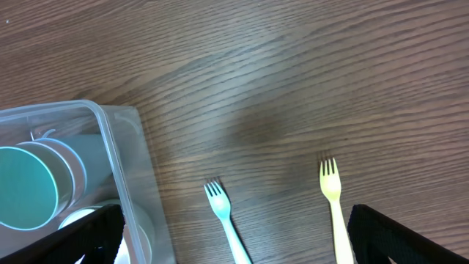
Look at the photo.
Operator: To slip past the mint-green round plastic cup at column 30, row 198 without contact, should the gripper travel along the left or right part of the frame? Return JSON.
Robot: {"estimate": "right"}
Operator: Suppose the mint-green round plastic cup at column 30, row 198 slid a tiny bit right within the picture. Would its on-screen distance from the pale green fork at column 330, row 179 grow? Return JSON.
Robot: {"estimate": "no"}
